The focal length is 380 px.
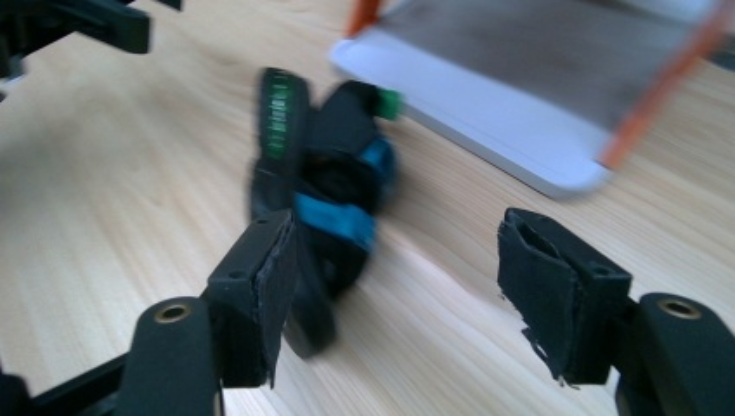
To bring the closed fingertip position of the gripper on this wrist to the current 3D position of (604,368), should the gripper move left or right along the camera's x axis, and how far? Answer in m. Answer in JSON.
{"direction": "right", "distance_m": 0.038}

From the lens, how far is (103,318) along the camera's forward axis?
0.234m

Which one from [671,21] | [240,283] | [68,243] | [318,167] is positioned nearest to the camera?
[240,283]

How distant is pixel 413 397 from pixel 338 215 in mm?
99

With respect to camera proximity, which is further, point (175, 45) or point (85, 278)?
point (175, 45)

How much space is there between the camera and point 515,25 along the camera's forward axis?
1.066ft

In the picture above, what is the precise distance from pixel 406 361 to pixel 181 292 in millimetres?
146

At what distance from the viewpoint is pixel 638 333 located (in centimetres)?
6.5

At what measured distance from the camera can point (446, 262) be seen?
22.5 cm

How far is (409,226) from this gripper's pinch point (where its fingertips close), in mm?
130

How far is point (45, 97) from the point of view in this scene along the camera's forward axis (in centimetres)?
37.4

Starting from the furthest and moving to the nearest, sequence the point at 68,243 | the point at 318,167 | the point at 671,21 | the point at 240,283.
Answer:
the point at 671,21 > the point at 68,243 > the point at 318,167 > the point at 240,283

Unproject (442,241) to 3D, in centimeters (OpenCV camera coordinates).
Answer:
(4.7, 2.1, 23.3)

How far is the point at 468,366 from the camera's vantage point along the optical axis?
192mm

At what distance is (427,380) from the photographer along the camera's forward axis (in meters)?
0.192

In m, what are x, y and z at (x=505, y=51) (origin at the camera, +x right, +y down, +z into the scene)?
(0.114, -0.128, 0.308)

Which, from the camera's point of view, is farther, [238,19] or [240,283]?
[238,19]

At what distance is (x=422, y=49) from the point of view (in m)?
0.324

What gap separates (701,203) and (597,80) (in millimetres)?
109

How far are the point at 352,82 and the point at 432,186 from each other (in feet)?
0.282

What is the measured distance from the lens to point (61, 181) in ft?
1.006

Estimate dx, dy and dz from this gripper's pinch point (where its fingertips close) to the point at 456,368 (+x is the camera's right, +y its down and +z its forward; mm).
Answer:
(37, 76, 80)

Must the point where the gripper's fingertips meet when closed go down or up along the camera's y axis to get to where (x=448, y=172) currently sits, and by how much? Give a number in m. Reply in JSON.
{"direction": "up", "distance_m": 0.031}

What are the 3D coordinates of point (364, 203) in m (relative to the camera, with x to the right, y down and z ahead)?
(-0.001, -0.002, 0.214)

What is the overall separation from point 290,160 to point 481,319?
0.133 meters

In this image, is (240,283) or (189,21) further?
(189,21)

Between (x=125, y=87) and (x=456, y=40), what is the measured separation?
1.041 ft
